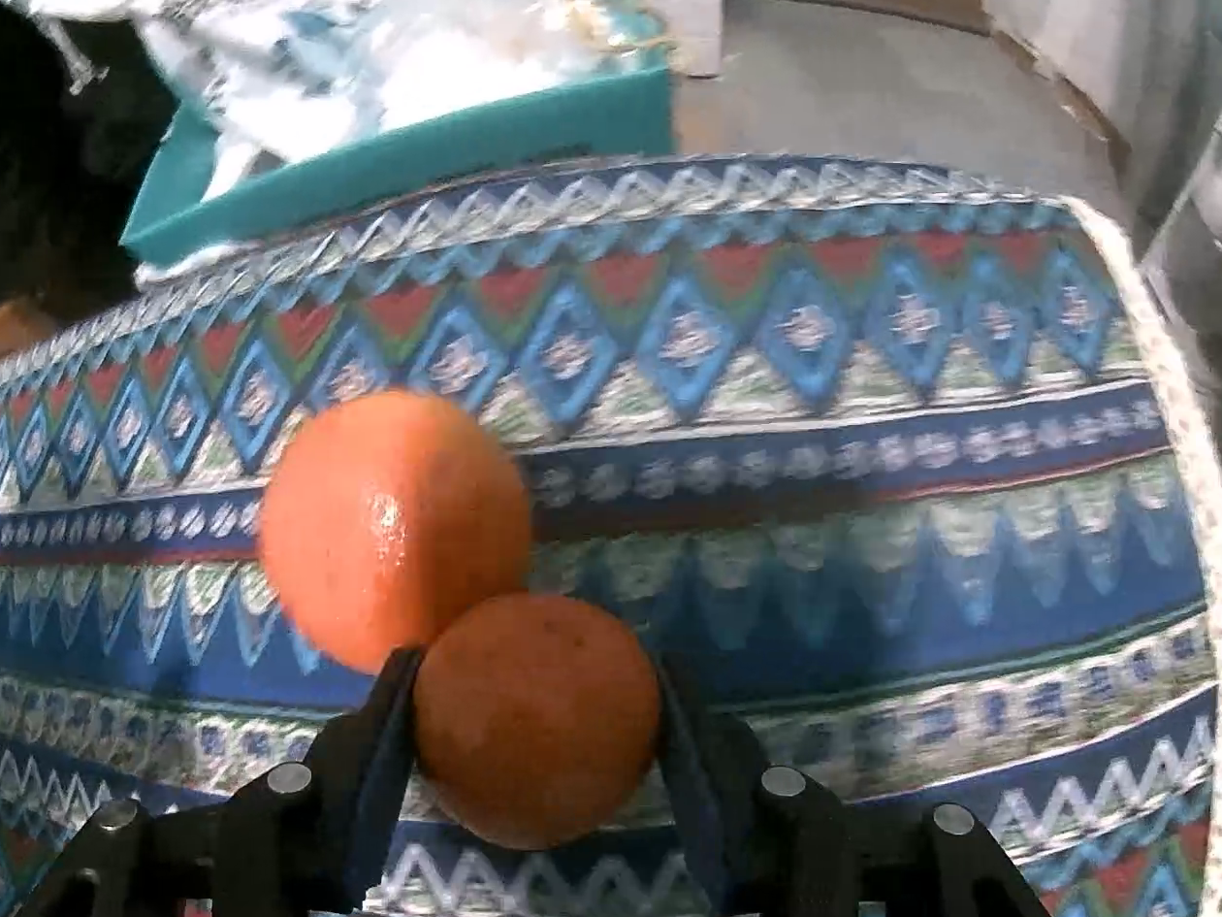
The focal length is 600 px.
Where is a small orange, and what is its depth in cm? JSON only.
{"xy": [395, 517], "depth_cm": 11.7}
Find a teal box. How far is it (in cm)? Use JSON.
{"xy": [610, 114], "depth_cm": 26.3}
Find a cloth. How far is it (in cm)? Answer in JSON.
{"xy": [869, 439], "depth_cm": 15.1}
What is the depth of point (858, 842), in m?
0.062
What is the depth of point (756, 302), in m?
0.164
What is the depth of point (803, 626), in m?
0.142
